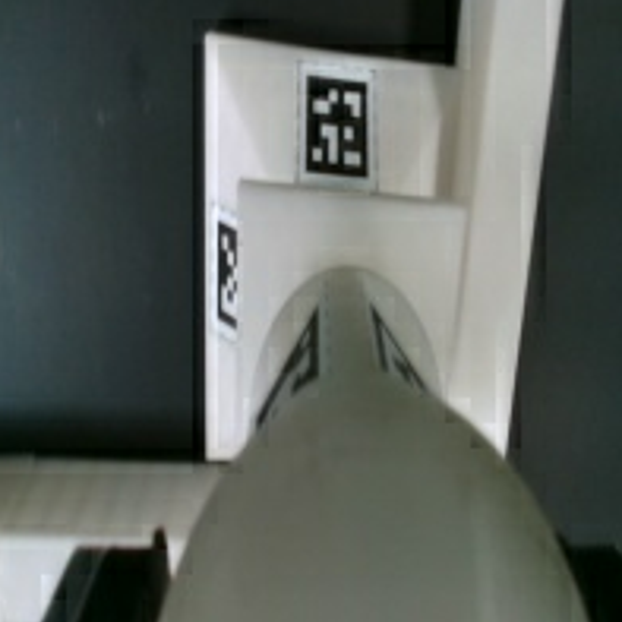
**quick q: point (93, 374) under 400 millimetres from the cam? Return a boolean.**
True

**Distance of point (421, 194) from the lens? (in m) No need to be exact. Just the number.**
0.16

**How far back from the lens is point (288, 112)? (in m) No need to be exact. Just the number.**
0.16

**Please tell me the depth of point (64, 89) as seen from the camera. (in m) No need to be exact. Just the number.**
0.17

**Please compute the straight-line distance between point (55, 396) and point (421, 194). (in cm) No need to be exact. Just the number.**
14

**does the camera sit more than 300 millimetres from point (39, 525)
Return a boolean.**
False

